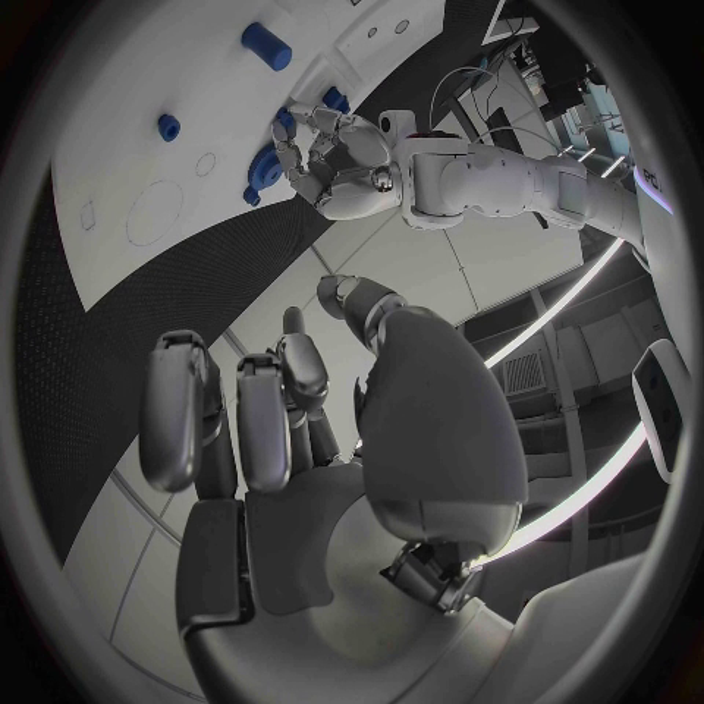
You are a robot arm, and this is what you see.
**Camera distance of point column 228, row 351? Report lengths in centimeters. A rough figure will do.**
114 centimeters

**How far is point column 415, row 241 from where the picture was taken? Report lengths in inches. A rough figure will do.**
51 inches

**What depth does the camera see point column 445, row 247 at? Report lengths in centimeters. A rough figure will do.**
126 centimeters

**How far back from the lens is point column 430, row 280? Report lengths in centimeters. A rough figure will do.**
136 centimeters

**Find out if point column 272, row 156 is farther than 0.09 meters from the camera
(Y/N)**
Y

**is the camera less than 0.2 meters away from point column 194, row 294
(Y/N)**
N

